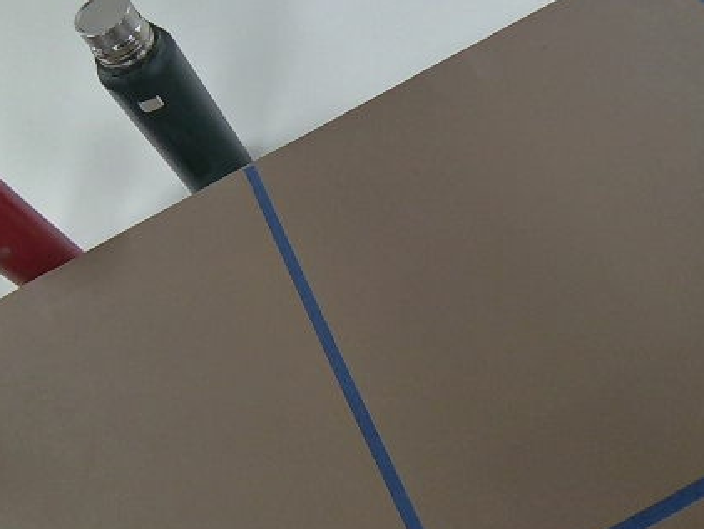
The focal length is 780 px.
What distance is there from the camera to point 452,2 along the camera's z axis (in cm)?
85.1

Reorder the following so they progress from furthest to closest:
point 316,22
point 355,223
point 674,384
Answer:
point 316,22
point 355,223
point 674,384

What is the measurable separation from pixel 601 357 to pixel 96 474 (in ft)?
1.212

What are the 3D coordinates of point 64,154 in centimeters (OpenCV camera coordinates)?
(-32.4, -12.3, 90.3)

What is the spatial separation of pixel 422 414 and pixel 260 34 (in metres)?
0.552

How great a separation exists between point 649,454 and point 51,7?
92.6 cm

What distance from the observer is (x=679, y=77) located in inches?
23.56

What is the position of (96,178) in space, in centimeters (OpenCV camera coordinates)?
(-27.9, -9.4, 87.2)

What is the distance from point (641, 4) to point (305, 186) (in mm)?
319

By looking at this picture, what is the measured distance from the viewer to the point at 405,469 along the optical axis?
513mm

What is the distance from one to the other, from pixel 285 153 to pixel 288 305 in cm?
14.6

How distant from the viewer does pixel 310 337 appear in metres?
0.580

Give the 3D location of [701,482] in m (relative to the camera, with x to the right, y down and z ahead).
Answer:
(0.212, 0.133, 0.458)

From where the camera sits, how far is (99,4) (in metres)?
0.657

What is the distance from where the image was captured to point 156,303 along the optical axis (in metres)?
0.632

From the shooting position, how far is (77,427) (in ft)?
1.962

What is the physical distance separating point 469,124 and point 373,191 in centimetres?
9.6

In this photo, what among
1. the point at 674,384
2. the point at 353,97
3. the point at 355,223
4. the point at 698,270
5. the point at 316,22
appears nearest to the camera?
the point at 674,384

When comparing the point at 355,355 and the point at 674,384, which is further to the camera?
the point at 355,355

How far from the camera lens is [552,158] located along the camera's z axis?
23.44 inches

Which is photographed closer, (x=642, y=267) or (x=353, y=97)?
(x=642, y=267)

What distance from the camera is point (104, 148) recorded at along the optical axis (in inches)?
35.03

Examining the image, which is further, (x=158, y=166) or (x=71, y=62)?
(x=71, y=62)
